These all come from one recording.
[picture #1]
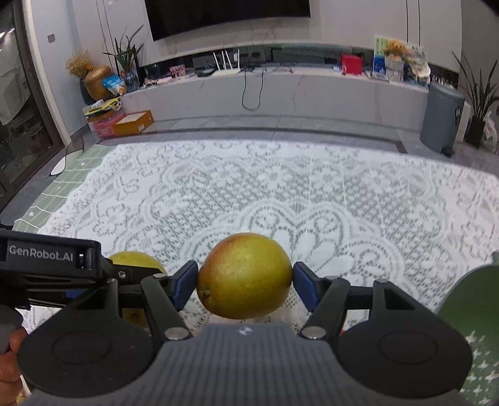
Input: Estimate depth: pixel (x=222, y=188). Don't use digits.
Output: Thirteen inches.
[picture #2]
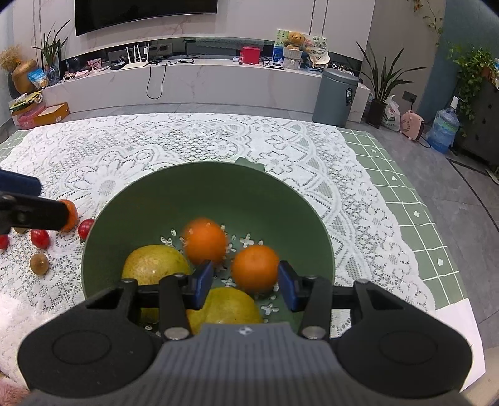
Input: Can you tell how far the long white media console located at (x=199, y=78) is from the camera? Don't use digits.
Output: Fifty-seven inches.
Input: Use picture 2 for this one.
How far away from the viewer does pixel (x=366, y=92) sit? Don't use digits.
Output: Fifty-seven inches.
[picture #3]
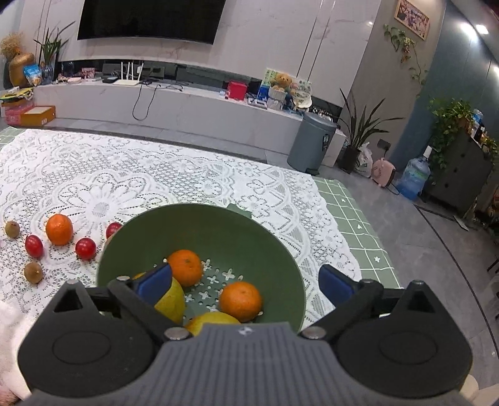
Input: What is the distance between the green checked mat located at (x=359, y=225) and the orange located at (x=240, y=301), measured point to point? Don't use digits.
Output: Fifteen inches.
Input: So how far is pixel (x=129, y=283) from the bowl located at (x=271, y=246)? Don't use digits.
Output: Eight inches.
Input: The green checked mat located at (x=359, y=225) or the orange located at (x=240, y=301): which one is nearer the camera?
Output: The orange.
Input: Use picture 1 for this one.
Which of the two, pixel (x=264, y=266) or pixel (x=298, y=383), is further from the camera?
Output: Pixel (x=264, y=266).
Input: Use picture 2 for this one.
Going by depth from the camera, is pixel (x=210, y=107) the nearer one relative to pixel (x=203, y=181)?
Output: No.
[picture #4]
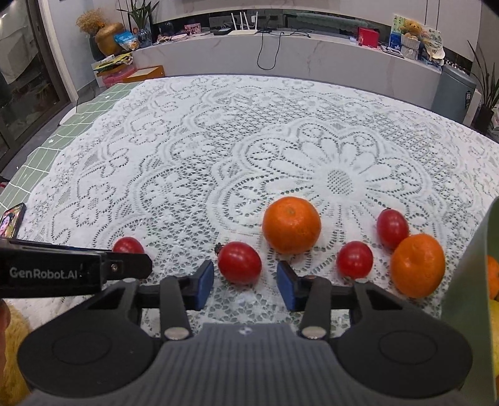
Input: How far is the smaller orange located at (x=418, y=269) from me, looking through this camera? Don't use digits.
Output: Five inches.
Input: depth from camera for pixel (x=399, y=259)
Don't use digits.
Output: Six inches.
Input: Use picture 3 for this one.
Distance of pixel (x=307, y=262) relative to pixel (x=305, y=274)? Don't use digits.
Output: One inch.
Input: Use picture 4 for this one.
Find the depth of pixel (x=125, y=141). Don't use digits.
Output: Twelve inches.
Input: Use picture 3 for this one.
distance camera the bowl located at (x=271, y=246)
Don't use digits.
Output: Ten inches.
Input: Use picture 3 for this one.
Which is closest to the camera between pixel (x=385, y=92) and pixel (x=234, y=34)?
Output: Pixel (x=234, y=34).
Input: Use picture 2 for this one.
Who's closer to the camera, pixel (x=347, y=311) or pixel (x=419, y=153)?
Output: Pixel (x=347, y=311).
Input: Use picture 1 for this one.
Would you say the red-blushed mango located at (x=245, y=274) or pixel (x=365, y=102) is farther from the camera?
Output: Pixel (x=365, y=102).
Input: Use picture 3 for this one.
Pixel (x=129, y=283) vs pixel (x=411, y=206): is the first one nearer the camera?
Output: Yes.
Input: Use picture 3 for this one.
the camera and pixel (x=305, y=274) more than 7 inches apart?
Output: Yes.
